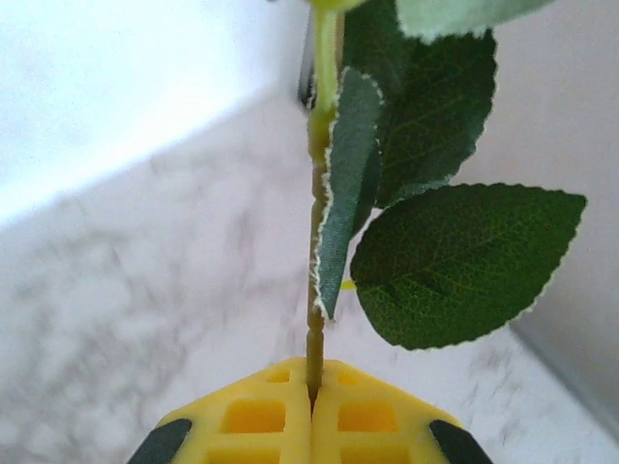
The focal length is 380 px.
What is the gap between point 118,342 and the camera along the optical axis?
0.964 ft

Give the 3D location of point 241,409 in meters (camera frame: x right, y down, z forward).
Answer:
(-0.013, 0.033, 0.071)

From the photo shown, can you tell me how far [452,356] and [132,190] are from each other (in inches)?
12.72

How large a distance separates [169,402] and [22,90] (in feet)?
0.78

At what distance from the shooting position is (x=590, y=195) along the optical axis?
27.9 centimetres

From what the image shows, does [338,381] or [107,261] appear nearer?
[338,381]

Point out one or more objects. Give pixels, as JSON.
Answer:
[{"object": "blue-flower stem", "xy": [316, 243]}]

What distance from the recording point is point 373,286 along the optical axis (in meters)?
0.10

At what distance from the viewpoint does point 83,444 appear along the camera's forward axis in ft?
0.86

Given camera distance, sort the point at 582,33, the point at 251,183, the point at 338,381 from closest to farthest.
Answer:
the point at 338,381 < the point at 582,33 < the point at 251,183

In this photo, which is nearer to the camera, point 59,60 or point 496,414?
point 59,60

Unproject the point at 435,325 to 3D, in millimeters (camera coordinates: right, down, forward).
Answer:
(30, 22, 91)

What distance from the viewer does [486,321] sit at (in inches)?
3.32

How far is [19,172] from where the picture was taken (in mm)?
293

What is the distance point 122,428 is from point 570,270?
37.7cm

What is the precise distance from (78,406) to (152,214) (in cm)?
16.1

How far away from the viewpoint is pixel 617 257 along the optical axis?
28.6 cm

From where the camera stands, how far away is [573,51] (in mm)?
241
